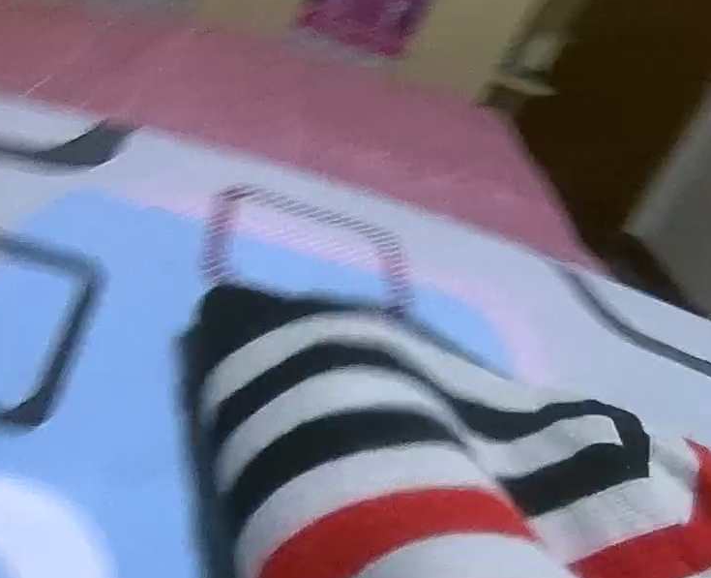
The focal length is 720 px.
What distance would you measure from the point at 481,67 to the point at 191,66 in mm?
1366

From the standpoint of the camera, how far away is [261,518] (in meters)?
0.181

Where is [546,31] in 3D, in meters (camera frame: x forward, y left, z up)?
(2.829, -0.747, 1.108)

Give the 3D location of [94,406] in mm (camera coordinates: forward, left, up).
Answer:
(227, 87, -35)

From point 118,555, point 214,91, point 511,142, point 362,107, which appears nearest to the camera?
point 118,555

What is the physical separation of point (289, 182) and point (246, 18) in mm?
2066

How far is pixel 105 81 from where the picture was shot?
48.86 inches

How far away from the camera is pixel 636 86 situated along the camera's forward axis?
3038 millimetres

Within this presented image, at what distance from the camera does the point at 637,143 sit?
3.205 meters

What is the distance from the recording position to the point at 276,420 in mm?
206

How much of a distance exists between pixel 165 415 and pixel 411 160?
1188 mm

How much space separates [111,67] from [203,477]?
1.292m

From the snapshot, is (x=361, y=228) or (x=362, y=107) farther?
(x=362, y=107)

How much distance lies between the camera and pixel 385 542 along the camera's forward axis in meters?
0.152

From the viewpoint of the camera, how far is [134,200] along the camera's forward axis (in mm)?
353

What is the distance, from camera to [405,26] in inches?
93.86

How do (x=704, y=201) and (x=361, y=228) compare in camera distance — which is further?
(x=704, y=201)
